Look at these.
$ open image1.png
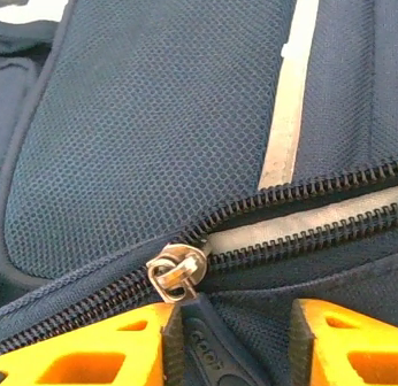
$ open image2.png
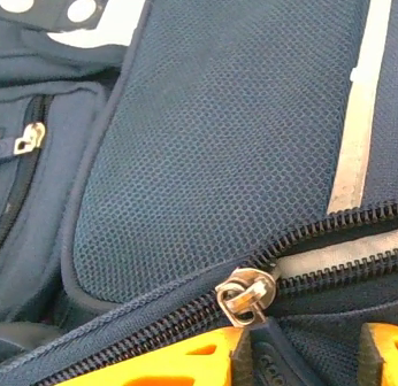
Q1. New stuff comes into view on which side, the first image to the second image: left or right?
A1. left

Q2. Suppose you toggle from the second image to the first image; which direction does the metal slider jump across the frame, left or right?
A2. left

